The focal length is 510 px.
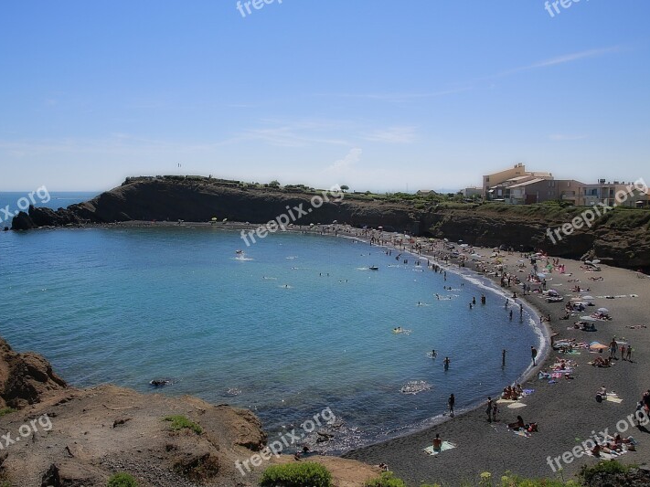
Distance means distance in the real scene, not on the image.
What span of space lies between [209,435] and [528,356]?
1103 inches

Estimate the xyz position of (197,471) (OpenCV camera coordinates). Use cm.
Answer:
(-386, 686, 1531)

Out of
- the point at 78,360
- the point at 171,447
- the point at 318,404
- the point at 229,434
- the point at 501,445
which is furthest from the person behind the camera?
the point at 78,360

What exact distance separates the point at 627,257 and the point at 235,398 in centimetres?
5555

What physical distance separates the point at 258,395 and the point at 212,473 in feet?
51.2

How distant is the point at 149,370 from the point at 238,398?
8045mm

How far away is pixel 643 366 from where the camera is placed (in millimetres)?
34152

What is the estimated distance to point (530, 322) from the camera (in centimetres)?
4792

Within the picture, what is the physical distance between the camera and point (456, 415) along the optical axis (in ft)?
94.6

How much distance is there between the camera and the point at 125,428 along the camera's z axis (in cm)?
1759

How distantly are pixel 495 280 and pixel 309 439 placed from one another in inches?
1880

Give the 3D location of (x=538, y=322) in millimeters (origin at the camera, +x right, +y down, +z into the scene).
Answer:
(19632, 7260, 47718)

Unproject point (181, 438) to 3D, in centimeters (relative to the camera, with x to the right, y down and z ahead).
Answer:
(-471, 639, 1666)

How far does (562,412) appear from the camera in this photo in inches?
1115

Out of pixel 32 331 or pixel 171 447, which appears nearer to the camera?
pixel 171 447

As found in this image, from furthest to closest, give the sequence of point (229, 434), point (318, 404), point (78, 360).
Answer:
point (78, 360) > point (318, 404) > point (229, 434)

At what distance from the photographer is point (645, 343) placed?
1517 inches

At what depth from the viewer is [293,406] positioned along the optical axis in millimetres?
29711

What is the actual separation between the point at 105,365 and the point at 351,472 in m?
23.2

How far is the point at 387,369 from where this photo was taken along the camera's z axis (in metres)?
36.1

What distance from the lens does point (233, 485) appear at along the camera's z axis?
50.2 ft

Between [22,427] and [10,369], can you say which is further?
[10,369]

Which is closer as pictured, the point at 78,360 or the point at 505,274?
the point at 78,360
